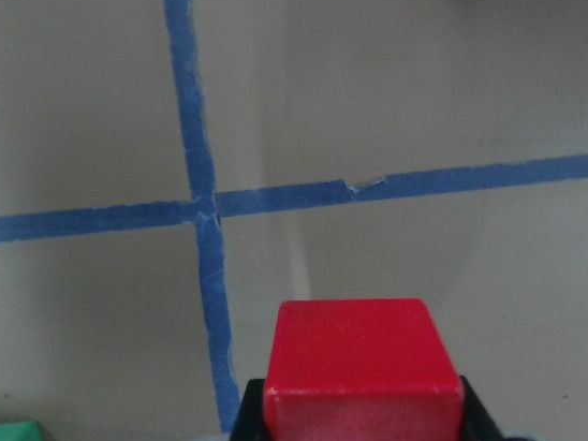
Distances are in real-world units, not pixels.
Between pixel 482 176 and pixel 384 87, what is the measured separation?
2.12 inches

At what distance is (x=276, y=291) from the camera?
0.20 metres

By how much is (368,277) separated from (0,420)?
164mm

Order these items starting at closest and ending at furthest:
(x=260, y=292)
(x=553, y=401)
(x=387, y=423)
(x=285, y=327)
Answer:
1. (x=387, y=423)
2. (x=285, y=327)
3. (x=260, y=292)
4. (x=553, y=401)

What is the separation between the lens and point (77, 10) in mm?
173

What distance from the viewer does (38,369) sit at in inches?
8.10

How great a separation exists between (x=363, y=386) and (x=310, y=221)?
0.261ft

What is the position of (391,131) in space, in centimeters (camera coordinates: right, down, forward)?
(3.7, -3.4, 19.0)

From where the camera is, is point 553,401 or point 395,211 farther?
point 553,401

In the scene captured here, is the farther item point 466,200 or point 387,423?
point 466,200

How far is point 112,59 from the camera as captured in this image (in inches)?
6.98

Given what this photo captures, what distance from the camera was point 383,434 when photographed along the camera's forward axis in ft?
0.43

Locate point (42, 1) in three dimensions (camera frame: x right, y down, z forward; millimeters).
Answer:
(-85, -74, 171)

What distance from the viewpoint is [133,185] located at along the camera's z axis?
18.9 centimetres

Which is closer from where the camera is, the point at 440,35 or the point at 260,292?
the point at 440,35

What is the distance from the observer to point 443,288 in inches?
8.19

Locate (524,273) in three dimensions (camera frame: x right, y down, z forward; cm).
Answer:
(9.9, 2.3, 20.8)

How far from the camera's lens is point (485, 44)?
0.601ft

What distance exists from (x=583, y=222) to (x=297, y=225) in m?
0.12

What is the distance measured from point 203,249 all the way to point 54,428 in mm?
102

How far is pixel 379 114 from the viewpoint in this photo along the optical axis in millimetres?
188

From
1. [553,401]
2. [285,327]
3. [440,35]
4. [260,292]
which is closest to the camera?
[285,327]

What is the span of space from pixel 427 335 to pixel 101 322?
0.422ft
